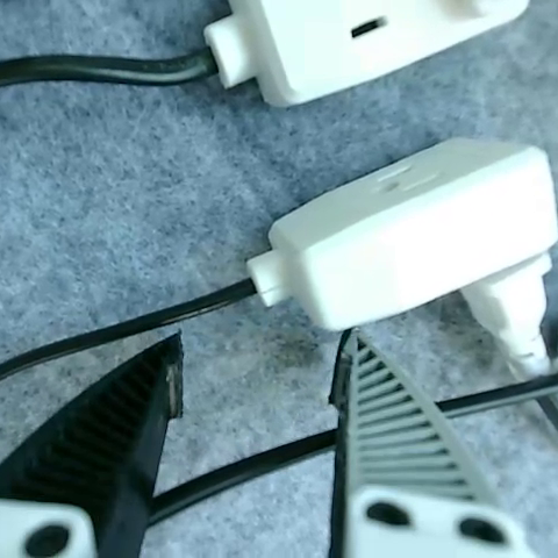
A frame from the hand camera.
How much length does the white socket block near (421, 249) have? I'd say 5.6 centimetres.
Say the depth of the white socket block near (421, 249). Estimated at 9.5 centimetres.
